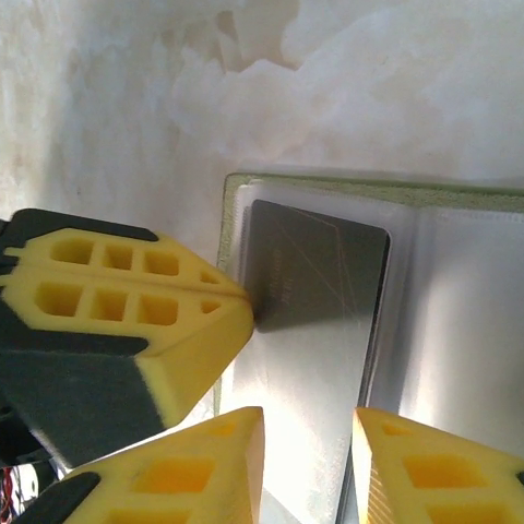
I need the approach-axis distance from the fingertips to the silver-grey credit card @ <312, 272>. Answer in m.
0.046

